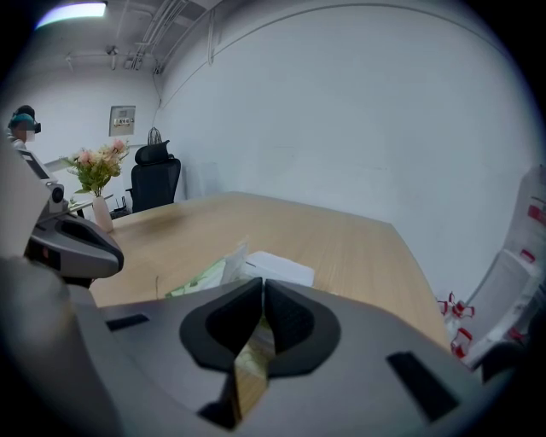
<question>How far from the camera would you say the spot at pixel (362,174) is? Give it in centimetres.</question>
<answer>48.9cm.</answer>
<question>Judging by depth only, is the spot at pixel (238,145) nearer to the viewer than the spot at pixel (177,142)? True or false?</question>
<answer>True.</answer>
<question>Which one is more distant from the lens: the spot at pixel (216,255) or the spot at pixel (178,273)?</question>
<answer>The spot at pixel (216,255).</answer>
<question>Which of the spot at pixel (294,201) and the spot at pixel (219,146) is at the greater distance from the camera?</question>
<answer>The spot at pixel (219,146).</answer>
